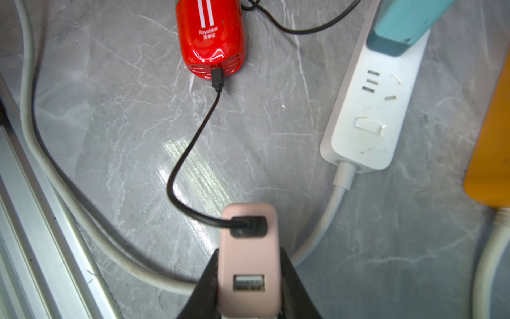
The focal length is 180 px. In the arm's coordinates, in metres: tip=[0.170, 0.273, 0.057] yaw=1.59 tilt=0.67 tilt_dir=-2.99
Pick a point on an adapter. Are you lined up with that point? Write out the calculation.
Adapter: at (242, 249)
Where the gripper would land if lowered straight down: (250, 258)
Error right in the image ≈ -0.001 m
Error up in the image ≈ 0.010 m
Image right, in the arm's axes = (cos(yaw), sin(yaw)) = (cos(1.59), sin(1.59)) = (-0.019, 1.000)
Image up, in the arm's axes = (-sin(yaw), cos(yaw)) = (-1.000, -0.019)
Move = error right × image right + error up × image up = -0.001 × (-0.019, 1.000) + 0.010 × (-1.000, -0.019) = (-0.010, -0.001) m
Goal = tip + move = (0.170, 0.273) + (-0.010, -0.001) = (0.160, 0.272) m
Length of the move = √((-0.010)² + (-0.001)²) = 0.010 m
Lined up (within 0.02 m)? 0.010 < 0.02, so yes
